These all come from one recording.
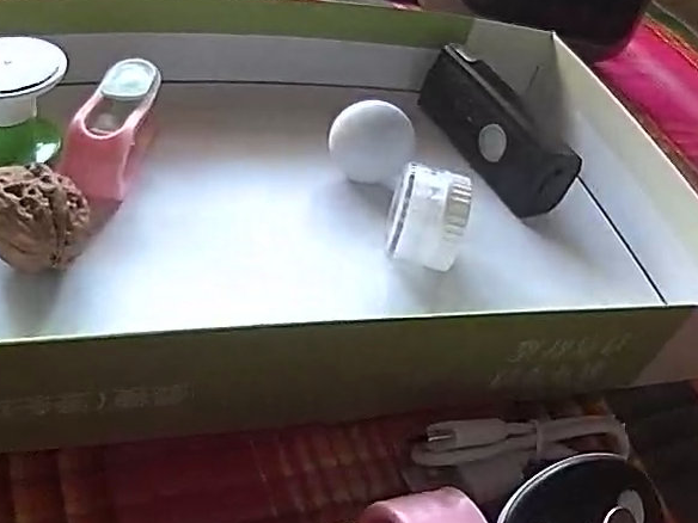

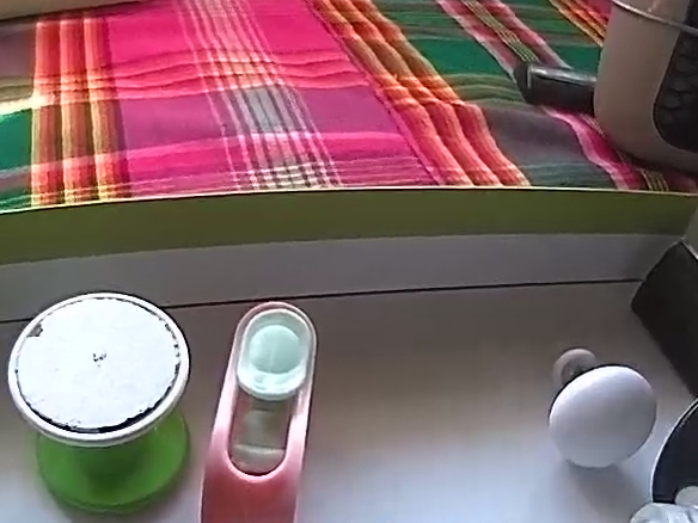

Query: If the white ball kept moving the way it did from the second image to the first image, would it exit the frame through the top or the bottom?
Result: The top
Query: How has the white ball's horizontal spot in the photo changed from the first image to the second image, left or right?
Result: Right
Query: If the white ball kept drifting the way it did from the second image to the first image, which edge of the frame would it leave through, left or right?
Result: Left
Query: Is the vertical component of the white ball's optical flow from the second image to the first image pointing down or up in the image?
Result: Up
